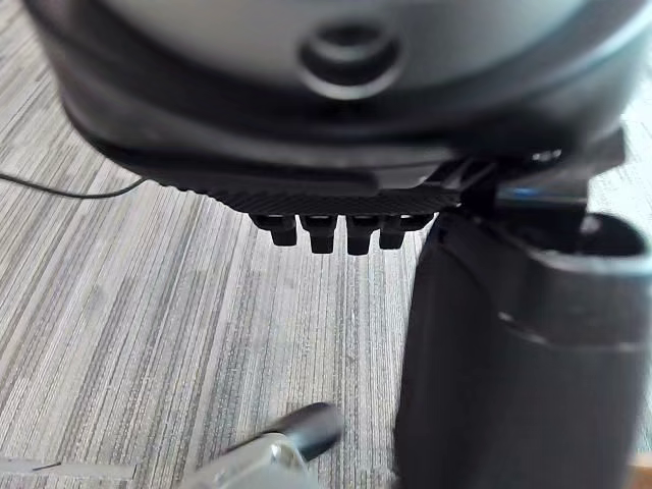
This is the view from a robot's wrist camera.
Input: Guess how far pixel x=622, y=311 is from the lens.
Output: Somewhere near 3.8 centimetres.
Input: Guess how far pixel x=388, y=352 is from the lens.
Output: Somewhere near 58.1 centimetres.
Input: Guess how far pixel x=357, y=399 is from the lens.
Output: Somewhere near 54.2 centimetres.
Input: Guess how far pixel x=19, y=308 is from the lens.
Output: Somewhere near 56.6 centimetres.
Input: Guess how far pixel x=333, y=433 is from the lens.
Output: Somewhere near 50.4 centimetres.
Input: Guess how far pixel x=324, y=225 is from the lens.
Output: Somewhere near 10.6 centimetres.
